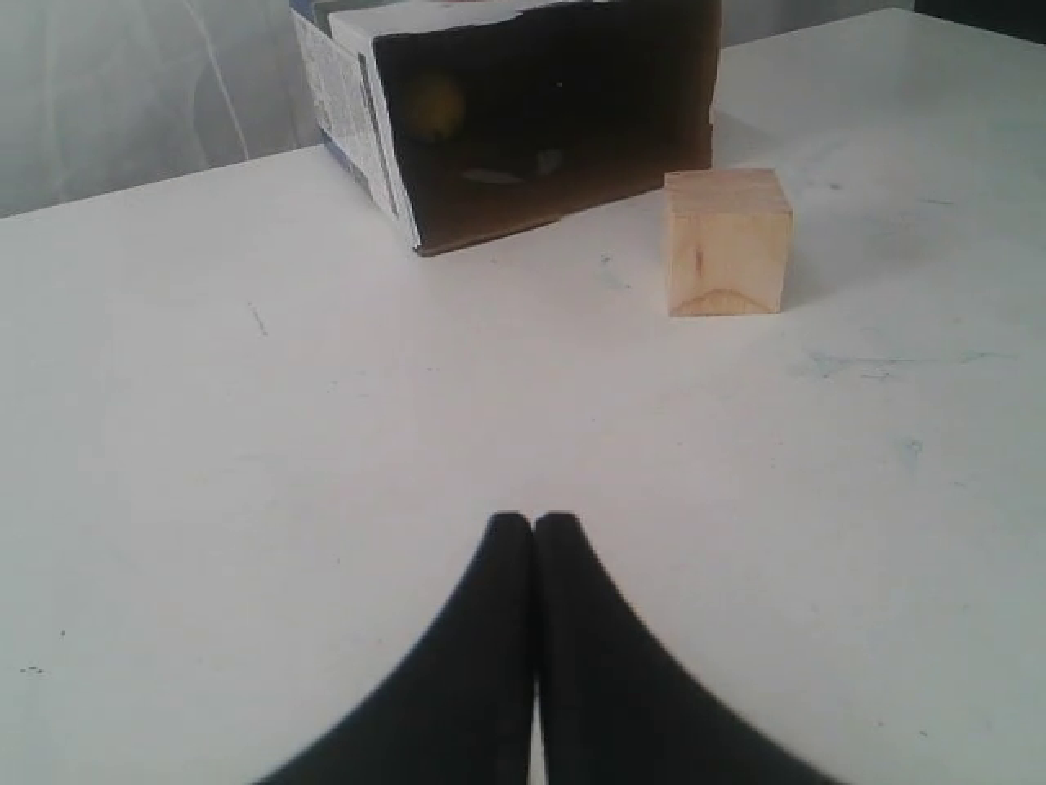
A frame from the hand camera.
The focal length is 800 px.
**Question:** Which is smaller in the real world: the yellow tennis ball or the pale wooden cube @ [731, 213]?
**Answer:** The yellow tennis ball.

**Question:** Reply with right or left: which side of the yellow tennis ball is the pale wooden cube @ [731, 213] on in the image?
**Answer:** Right.

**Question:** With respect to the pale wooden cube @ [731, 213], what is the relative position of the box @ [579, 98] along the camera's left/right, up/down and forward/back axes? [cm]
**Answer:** Left by 6.9 cm; up by 9.7 cm; forward by 12.0 cm.

